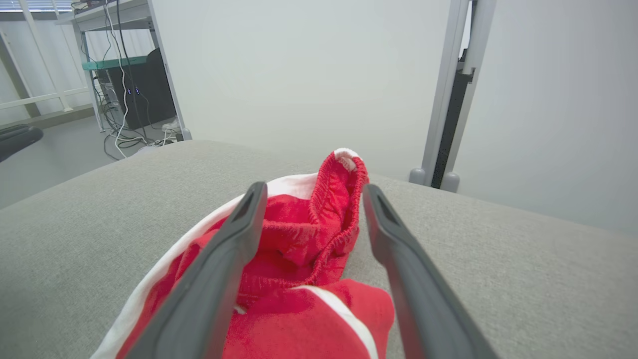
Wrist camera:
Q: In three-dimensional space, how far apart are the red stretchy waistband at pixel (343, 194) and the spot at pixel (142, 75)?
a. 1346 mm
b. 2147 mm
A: b.
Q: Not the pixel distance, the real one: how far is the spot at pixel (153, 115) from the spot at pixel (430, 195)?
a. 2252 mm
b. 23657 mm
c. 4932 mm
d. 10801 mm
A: a.
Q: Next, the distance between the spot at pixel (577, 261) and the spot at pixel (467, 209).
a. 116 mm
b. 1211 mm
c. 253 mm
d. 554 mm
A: a.
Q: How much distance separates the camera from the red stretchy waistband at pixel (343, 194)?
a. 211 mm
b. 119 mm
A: a.
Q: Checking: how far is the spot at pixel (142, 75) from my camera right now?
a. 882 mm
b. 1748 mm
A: b.
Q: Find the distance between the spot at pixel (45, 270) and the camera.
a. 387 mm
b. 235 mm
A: b.
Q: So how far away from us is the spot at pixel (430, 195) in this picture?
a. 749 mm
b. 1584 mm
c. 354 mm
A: c.
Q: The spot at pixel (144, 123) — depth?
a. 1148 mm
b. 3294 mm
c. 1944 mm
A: c.
